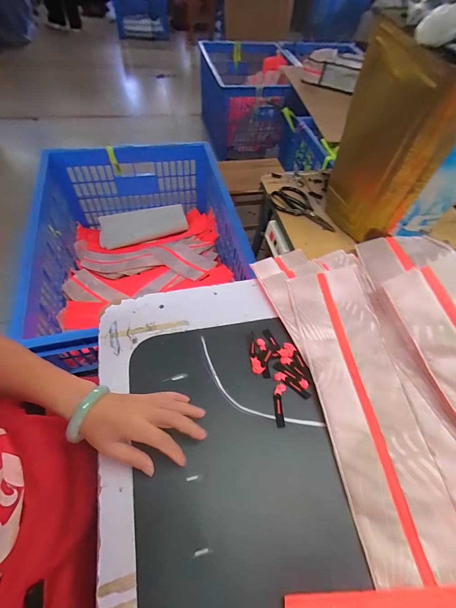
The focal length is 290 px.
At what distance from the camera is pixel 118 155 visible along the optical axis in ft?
3.908

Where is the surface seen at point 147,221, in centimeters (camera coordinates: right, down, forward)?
(-35.5, -36.7, 127.7)

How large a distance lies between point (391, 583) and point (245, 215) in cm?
159.9

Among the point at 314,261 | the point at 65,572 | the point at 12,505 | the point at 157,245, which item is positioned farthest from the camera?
the point at 157,245

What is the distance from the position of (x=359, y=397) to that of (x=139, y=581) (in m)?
0.361

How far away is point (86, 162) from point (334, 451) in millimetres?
1202

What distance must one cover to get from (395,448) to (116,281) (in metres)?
1.028

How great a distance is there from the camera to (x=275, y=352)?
19.23 inches

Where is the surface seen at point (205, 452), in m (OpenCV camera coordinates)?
(-0.032, 0.208, 0.404)

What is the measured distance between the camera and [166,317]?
521mm

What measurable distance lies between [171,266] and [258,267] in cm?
64.7

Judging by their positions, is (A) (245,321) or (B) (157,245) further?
(B) (157,245)

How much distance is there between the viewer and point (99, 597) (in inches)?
12.52

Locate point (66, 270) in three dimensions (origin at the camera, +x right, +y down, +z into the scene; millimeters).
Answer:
(-556, -115, 994)

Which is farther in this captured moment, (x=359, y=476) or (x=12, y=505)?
(x=359, y=476)

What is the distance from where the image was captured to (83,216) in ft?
4.040

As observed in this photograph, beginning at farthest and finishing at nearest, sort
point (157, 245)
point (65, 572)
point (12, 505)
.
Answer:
point (157, 245), point (65, 572), point (12, 505)

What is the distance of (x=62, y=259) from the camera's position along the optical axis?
3.235ft

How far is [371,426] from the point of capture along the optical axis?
16.38 inches

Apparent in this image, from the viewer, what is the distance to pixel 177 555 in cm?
34.2

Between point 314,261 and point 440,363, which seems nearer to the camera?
point 440,363

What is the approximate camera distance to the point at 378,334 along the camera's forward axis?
0.482m

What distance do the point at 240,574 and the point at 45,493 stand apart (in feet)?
0.827
